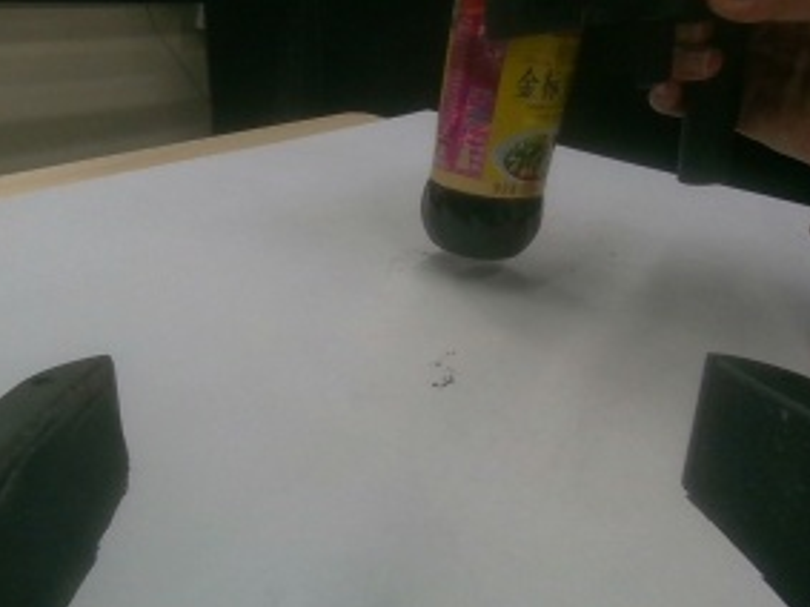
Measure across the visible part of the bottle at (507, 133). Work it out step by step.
Actual size ≈ 5.7 cm
Edges: (438, 121), (554, 141)
Size in pixels = √((554 - 438)² + (141 - 121)²) = 118 px
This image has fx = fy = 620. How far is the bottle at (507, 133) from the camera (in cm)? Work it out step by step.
Distance = focal length × actual size / size in pixels = 620 × 5.7 / 118 = 29.9 cm
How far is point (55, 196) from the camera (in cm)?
40.3
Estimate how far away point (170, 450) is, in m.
0.22
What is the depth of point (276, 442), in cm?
22.8
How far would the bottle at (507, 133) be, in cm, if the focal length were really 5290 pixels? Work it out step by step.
Distance = focal length × actual size / size in pixels = 5290 × 5.7 / 118 = 255.5 cm
